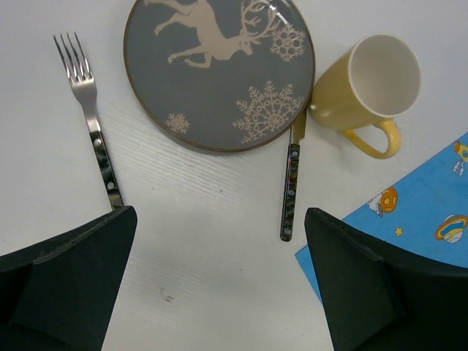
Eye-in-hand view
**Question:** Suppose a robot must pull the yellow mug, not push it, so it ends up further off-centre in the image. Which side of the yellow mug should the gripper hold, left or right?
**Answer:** right

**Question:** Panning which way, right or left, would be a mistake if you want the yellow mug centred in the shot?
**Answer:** left

